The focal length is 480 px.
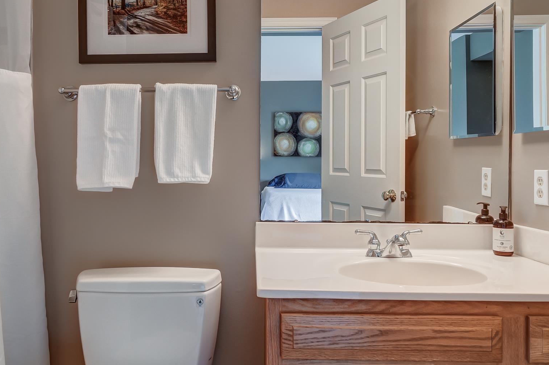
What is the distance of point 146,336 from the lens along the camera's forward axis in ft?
4.71

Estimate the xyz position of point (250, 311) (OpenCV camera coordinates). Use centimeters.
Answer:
(-9, 44, 165)

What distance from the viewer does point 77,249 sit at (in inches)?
62.7

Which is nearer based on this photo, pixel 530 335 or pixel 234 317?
pixel 530 335

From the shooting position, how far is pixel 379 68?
1.57 m

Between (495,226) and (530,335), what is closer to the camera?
(530,335)

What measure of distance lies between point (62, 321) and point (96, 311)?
287mm

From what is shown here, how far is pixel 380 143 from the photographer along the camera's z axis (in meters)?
1.59

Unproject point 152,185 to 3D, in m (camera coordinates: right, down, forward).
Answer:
(-0.42, 0.01, 1.61)

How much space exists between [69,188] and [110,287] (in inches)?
15.5

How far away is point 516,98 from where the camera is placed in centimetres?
157

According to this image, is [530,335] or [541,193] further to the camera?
[541,193]

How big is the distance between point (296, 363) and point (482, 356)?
1.36 ft

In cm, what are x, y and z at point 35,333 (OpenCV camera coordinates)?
(-77, 48, 148)

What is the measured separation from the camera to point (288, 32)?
1576 millimetres

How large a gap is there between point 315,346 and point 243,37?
100 centimetres

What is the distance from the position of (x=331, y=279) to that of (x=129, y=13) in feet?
3.54

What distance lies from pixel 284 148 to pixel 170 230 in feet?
1.56

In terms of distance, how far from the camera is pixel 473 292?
1136 mm

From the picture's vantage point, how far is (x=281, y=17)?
1571 mm

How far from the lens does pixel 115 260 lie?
160 cm
